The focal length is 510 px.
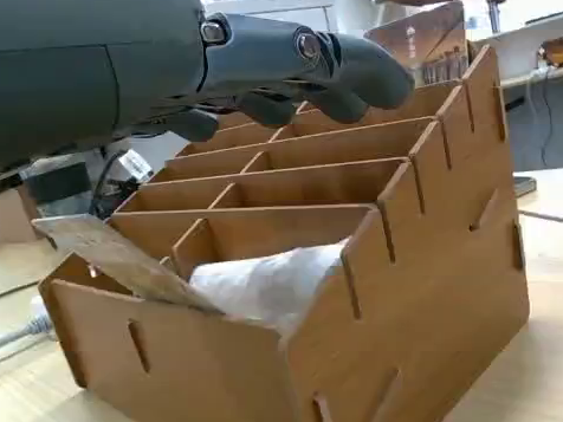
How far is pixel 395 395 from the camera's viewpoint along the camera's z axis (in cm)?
16.5

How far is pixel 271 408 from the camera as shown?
0.477ft

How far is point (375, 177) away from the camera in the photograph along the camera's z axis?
18.3 centimetres

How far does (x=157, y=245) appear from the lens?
26.5 cm

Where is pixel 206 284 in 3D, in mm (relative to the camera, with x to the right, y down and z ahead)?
(-30, 30, 203)

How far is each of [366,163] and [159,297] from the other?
3.48 inches

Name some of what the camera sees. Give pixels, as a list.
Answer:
- tan card [116, 259]

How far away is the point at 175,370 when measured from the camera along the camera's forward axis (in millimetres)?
185

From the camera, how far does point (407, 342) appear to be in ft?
0.56

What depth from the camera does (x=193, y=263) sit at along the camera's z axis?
22.3 cm

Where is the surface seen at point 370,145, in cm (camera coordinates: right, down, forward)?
(3.6, -2.6, 20.9)

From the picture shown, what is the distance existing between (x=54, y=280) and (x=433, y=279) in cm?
19.2

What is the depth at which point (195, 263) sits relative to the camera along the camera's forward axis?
0.22 meters

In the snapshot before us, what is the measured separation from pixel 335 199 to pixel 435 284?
0.05m
